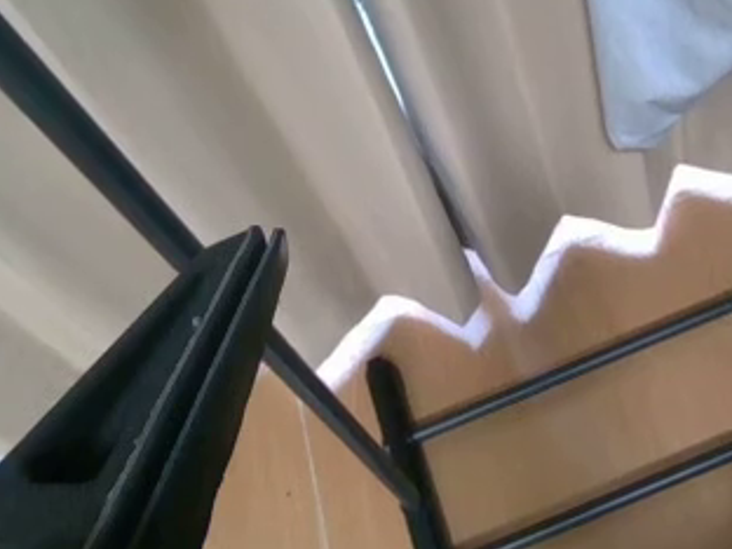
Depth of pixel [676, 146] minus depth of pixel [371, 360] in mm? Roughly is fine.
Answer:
-141
